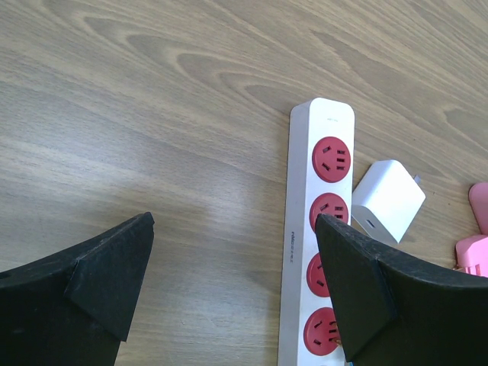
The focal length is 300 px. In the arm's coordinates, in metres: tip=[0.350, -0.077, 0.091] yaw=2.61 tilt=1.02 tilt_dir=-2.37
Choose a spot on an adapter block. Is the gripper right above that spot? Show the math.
Adapter block: at (388, 201)
Spot straight below the gripper: (196, 217)
Error right in the image: about 0.161 m
Error up in the image: about 0.010 m
Image right, in the arm's axes = (cos(yaw), sin(yaw)) = (cos(2.61), sin(2.61)) = (-0.862, 0.507)
Image up, in the arm's axes = (-sin(yaw), cos(yaw)) = (-0.507, -0.862)
Move = error right * image right + error up * image up = 0.161 * (-0.862, 0.507) + 0.010 * (-0.507, -0.862) = (-0.144, 0.073) m
New position = tip + move = (0.350, -0.077) + (-0.144, 0.073) = (0.206, -0.004) m
Length of the move = sqrt((-0.144)^2 + 0.073^2) = 0.161 m
Lined up (within 0.02 m)? 0.161 >= 0.02, so no
